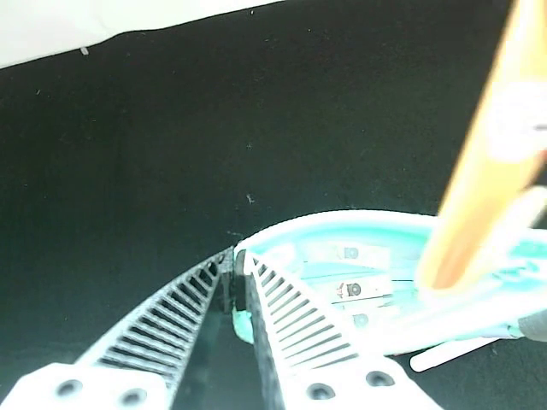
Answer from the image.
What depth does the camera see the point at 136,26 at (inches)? 11 inches
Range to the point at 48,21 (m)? 0.29 meters
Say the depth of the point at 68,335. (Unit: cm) 28 centimeters
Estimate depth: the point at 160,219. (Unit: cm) 28 centimeters
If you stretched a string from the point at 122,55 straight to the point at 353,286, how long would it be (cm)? 24 centimeters
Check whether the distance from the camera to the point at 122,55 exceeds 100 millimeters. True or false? true
